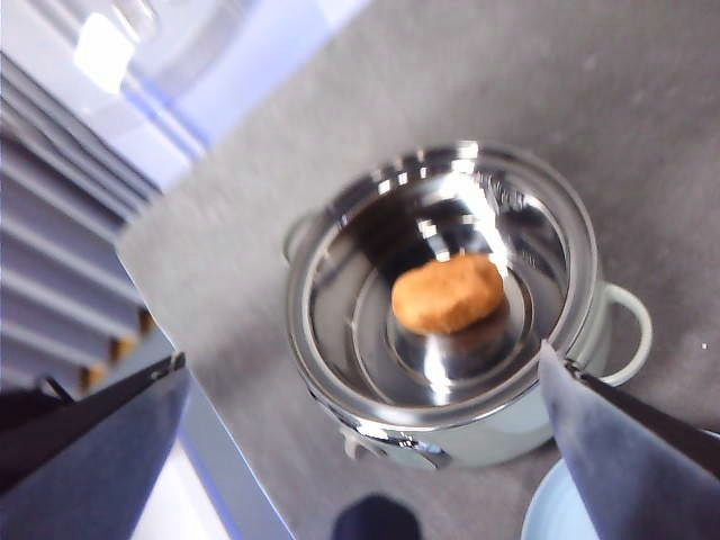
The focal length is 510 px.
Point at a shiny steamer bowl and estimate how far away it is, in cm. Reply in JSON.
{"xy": [411, 394], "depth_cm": 43.9}
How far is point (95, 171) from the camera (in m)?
1.351
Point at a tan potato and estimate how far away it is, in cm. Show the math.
Position in the image: (441, 297)
Endpoints: (396, 315), (497, 273)
Span in the image = √((497 - 396)² + (315 - 273)²) = 109 px
Physical span ≈ 8.7 cm
Distance from the camera = focal length × physical span / span in the image = 510 × 8.7 / 109 = 40.7 cm
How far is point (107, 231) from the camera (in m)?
1.561
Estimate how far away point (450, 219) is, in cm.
46.2
